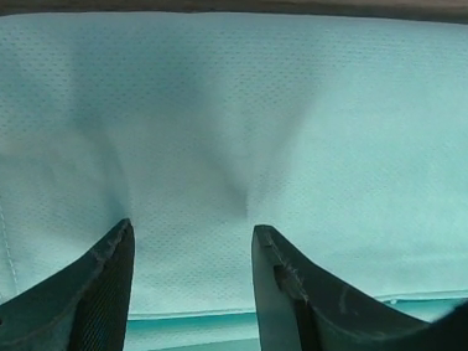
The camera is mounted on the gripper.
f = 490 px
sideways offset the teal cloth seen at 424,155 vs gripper right by 7.1 centimeters
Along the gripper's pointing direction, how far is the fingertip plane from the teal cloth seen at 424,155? 1.9 centimeters
